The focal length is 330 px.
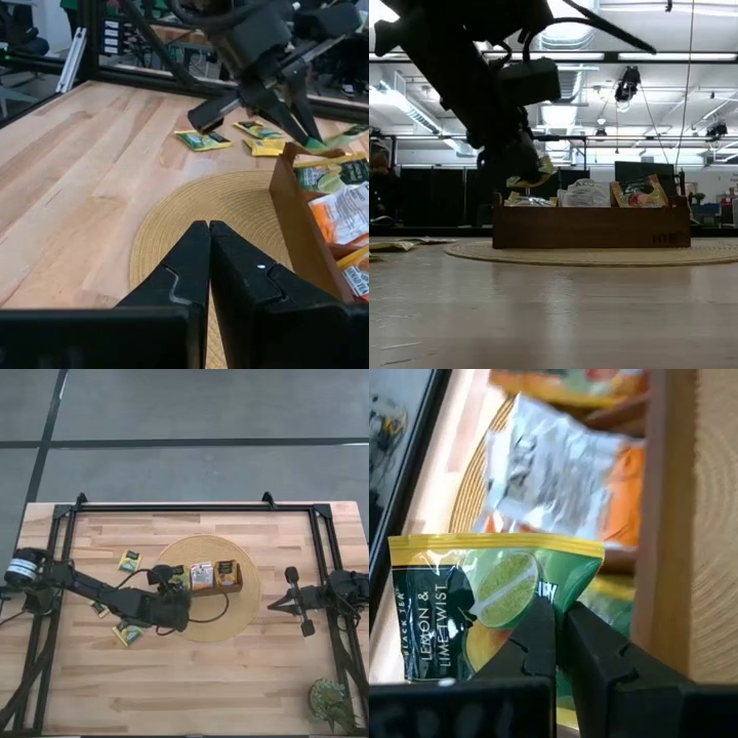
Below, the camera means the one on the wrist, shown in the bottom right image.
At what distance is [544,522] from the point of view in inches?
5.91

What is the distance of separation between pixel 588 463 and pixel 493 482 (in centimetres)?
4.8

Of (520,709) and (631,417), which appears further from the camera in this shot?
(631,417)

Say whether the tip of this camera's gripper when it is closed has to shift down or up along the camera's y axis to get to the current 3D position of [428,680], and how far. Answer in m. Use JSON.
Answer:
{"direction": "down", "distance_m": 0.023}

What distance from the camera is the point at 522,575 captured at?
0.10 metres

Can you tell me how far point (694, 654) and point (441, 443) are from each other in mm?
345

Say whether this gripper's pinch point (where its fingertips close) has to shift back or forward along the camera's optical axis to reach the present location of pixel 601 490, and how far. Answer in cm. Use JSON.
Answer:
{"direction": "forward", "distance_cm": 5.2}

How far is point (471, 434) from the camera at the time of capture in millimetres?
347

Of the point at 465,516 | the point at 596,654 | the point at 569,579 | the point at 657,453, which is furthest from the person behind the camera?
the point at 465,516

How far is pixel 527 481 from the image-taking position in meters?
0.15

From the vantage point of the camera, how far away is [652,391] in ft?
0.52

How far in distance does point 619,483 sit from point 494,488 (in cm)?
6.0

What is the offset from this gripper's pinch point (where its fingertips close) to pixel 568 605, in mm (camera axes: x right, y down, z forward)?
(1, -5, -9)

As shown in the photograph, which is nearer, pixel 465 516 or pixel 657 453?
pixel 657 453

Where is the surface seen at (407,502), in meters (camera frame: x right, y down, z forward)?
(-0.174, -0.060, 0.384)

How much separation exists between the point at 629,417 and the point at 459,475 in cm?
21.6

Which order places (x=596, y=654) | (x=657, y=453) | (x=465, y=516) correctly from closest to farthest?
1. (x=596, y=654)
2. (x=657, y=453)
3. (x=465, y=516)

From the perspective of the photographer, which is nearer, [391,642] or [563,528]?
[563,528]

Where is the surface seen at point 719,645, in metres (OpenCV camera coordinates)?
(0.078, 0.043, 0.160)

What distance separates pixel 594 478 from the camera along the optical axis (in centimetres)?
16.3

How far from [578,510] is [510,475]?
35 millimetres

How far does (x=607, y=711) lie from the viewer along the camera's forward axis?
0.207ft

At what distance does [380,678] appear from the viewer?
1.060ft

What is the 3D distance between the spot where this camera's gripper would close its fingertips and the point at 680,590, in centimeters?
7.9

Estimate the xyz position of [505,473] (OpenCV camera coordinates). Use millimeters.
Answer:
(-21, -35, 145)

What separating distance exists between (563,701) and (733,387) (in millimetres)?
193

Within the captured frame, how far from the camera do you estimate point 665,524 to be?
5.77 inches
